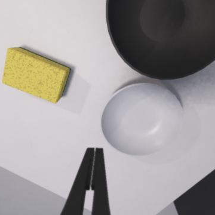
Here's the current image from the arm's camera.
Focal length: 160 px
Is the sponge at pixel (34, 74) further away from the camera than the surface at (206, 107)? Answer: no
Is the bowl at pixel (141, 119) further away from the camera than the surface at (101, 21)? Answer: yes
Is the surface at (198, 36) further away from the camera than the surface at (54, 173)? Answer: no
Is the surface at (75, 163) further away from the camera than the surface at (121, 30)? Answer: yes
If I drew a straight line from the bowl at pixel (141, 119) to the surface at (121, 30), how long would it be? Answer: 166 mm
Camera distance of the surface at (197, 187)? Answer: 679 mm
